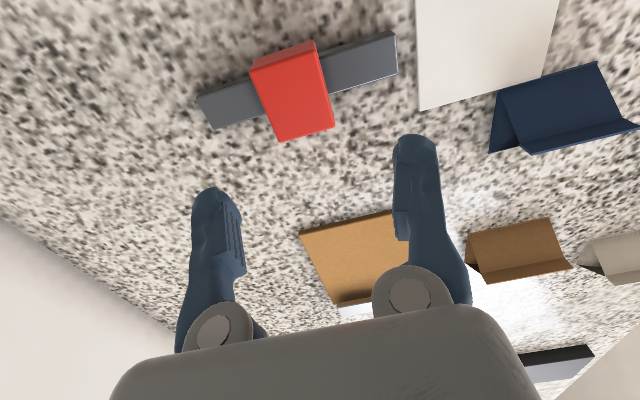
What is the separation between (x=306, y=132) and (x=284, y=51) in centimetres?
4.9

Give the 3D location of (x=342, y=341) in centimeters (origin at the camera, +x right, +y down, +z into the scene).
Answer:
(0.4, 2.4, 4.5)

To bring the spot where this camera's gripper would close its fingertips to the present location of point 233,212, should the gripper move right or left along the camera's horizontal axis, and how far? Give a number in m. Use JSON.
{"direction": "left", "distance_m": 0.035}

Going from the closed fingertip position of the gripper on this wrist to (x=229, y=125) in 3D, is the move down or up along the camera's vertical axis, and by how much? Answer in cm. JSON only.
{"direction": "up", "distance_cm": 4.7}

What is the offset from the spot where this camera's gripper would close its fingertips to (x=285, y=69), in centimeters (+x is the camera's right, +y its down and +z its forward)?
(-1.5, -6.5, 2.9)

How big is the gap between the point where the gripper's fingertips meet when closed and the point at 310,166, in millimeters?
124

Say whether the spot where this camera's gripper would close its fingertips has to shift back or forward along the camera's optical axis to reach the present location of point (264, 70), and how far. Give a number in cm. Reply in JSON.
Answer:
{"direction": "forward", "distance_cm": 2.9}

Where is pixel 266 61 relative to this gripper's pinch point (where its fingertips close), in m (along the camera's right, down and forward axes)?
(-0.027, -0.071, 0.034)

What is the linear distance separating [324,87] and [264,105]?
0.038 m

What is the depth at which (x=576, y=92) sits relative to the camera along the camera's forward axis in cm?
19.7

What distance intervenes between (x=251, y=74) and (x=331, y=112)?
0.169ft

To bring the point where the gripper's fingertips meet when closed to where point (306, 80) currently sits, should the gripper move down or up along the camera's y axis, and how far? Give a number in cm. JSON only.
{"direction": "up", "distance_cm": 6.0}

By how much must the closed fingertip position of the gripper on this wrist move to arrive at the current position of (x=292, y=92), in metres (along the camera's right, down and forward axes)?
(-0.012, -0.055, 0.037)

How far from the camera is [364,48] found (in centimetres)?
17.2

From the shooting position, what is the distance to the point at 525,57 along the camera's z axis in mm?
191

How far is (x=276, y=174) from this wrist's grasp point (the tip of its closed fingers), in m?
0.131

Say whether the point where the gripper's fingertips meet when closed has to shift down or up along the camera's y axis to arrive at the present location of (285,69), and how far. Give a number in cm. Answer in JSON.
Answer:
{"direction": "up", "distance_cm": 6.5}

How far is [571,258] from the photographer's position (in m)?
0.361

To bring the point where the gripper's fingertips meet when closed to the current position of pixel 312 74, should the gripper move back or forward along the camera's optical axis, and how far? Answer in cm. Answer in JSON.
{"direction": "forward", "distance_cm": 3.1}

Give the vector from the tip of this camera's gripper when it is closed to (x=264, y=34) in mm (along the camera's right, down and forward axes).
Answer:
(-32, -99, 53)
